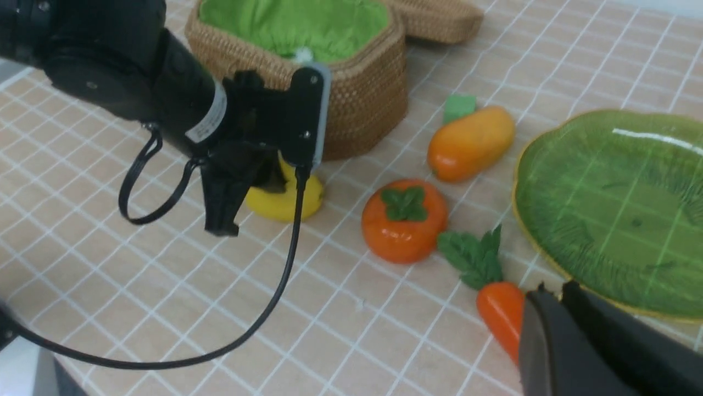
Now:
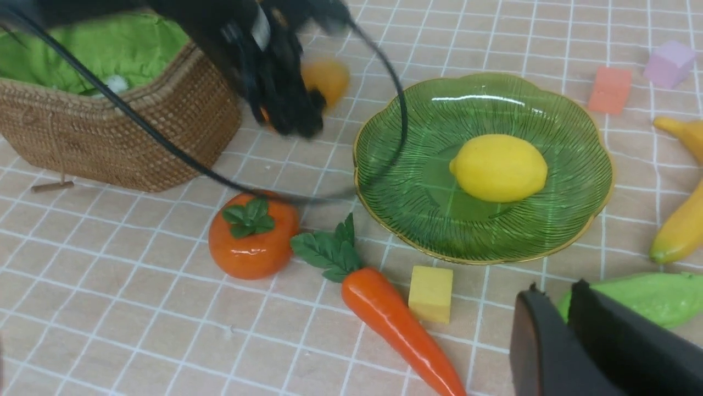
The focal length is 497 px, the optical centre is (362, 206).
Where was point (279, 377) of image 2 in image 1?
[399, 361]
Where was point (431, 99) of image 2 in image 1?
[609, 129]
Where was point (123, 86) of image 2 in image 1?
[309, 58]
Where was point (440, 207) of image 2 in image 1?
[594, 242]
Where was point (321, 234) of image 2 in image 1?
[468, 237]
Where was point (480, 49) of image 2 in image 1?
[670, 90]
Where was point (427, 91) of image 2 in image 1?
[605, 120]
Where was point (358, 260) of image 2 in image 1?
[499, 273]
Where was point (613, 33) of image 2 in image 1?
out of view
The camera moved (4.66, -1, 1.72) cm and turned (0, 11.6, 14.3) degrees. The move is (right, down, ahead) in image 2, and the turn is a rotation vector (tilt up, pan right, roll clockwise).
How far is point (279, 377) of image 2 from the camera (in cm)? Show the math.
Match in image 1: (399, 361)
Lens distortion: small
Corrected for the turn = (399, 361) rotated by (0, -11.6, -14.3) degrees = (336, 359)
Disparity in x = 336 - 279 = 57 px
Pixels from centre = 336 - 362 = -26 px
Depth = (focal length * move right - pixels from centre * move ahead) / disparity = (497 * 4.66 - (-26) * 1.72) / 57 = (2316.02 - (-44.72)) / 57 = 2360.74 / 57 = 41.4 cm
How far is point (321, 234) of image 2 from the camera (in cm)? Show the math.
Match in image 1: (468, 237)
Lens distortion: small
Corrected for the turn = (468, 237) rotated by (0, -11.6, -14.3) degrees = (371, 222)
Disparity in x = 371 - 321 = 50 px
Pixels from centre = 371 - 362 = 9 px
Depth = (focal length * move right - pixels from centre * move ahead) / disparity = (497 * 4.66 - 9 * 1.72) / 50 = (2316.02 - 15.48) / 50 = 2300.54 / 50 = 46.0 cm
